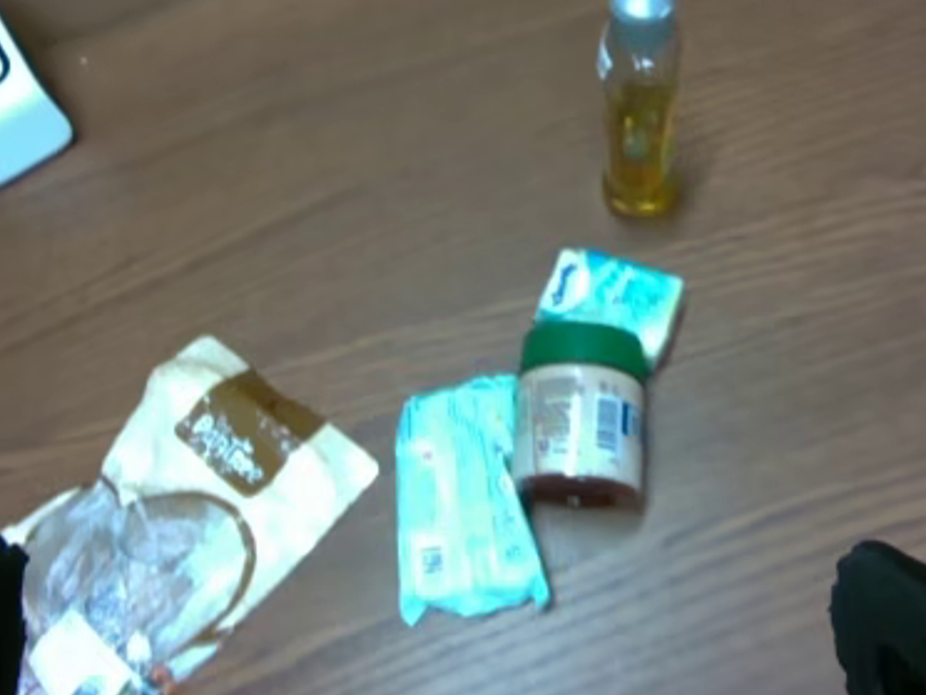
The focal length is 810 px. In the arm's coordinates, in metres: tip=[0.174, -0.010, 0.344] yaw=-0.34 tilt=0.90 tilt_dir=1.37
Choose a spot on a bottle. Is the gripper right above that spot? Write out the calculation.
Bottle: pixel (640, 46)
Spot straight below the gripper: (574, 655)
Error right in the image ≈ 0.056 m
Error up in the image ≈ 0.269 m
Image right, in the arm's axes = (cos(yaw), sin(yaw)) = (cos(-0.34), sin(-0.34)) = (0.943, -0.333)
Image up, in the arm's axes = (-sin(yaw), cos(yaw)) = (0.333, 0.943)
Move = error right × image right + error up × image up = 0.056 × (0.943, -0.333) + 0.269 × (0.333, 0.943) = (0.142, 0.235) m
New position = tip + move = (0.174, -0.010) + (0.142, 0.235) = (0.316, 0.225) m
Distance to move = √(0.142² + 0.235²) = 0.275 m
Lined up (within 0.02 m)? 0.275 ≥ 0.02, so no
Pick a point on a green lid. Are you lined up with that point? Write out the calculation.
Green lid: pixel (563, 340)
Spot straight below the gripper: (574, 655)
Error right in the image ≈ 0.007 m
Error up in the image ≈ 0.149 m
Image right, in the arm's axes = (cos(yaw), sin(yaw)) = (cos(-0.34), sin(-0.34)) = (0.943, -0.333)
Image up, in the arm's axes = (-sin(yaw), cos(yaw)) = (0.333, 0.943)
Move = error right × image right + error up × image up = 0.007 × (0.943, -0.333) + 0.149 × (0.333, 0.943) = (0.056, 0.138) m
New position = tip + move = (0.174, -0.010) + (0.056, 0.138) = (0.230, 0.128) m
Distance to move = √(0.056² + 0.138²) = 0.149 m
Lined up (within 0.02 m)? 0.149 ≥ 0.02, so no
